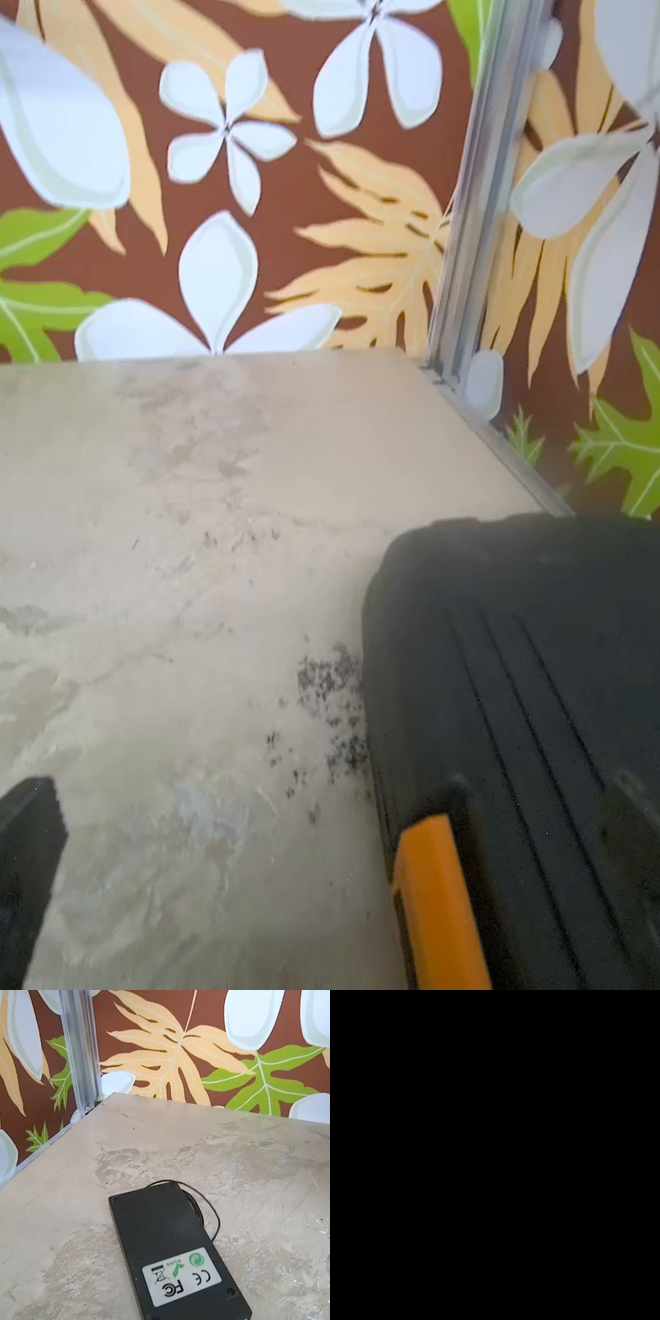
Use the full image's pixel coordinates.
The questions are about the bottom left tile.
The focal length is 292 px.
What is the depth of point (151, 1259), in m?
0.22
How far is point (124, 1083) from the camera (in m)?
0.53
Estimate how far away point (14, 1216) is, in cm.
28.1
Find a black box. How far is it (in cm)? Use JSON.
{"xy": [166, 1234], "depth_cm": 23.5}
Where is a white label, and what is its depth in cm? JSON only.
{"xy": [183, 1276], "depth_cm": 20.7}
